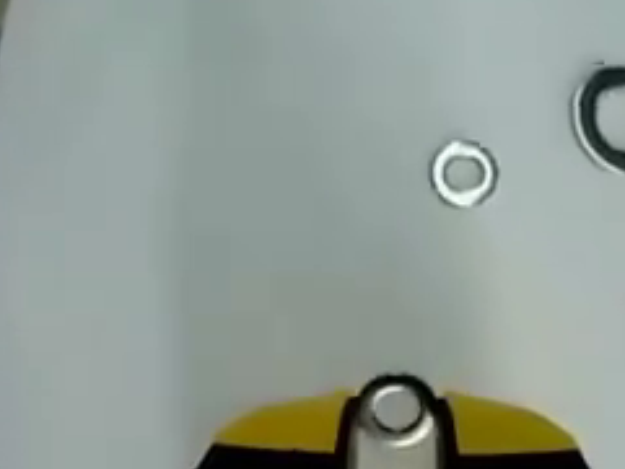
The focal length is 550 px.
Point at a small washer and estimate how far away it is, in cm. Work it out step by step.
Pixel: (462, 198)
Edge pixels: (440, 150), (486, 196)
Span in pixels = √((486 - 440)² + (196 - 150)²) = 65 px
Actual span ≈ 1.8 cm
Depth = focal length · actual span / span in pixels = 550 · 1.8 / 65 = 15.2 cm
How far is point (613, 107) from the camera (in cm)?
15.6
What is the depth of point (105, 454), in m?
0.133
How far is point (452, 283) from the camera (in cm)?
14.4
